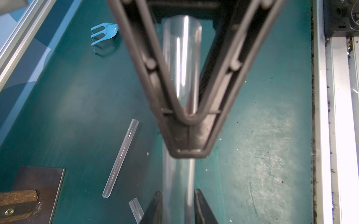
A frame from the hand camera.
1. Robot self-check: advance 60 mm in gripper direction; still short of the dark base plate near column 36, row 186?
yes
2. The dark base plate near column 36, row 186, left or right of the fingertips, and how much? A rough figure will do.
left by 0.30 m
